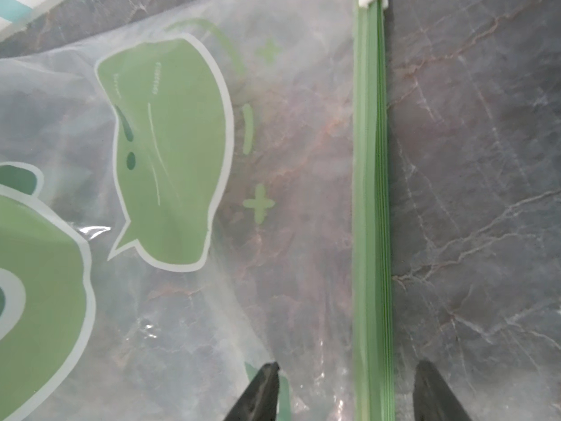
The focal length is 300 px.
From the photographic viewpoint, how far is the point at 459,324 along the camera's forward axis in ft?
0.325

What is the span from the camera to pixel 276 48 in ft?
0.463

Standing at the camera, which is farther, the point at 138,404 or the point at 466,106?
the point at 138,404

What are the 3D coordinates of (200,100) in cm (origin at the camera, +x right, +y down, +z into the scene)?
(-3.7, -5.1, 16.1)

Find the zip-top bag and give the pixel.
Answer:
(49,114)

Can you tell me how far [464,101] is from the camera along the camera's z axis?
0.100m

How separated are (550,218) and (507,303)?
0.103 ft

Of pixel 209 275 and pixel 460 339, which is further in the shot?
pixel 209 275

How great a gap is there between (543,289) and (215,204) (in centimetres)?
14.1

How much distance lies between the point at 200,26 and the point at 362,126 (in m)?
0.103

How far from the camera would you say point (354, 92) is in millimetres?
121

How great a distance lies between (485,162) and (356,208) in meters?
0.050

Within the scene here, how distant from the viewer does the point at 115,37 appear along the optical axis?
0.197 metres

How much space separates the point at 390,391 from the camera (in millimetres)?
111

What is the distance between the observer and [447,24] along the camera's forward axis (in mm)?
104

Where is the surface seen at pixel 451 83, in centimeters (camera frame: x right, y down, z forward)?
(6.4, -4.5, 10.2)

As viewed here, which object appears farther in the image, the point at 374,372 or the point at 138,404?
the point at 138,404

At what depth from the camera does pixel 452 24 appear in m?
0.102
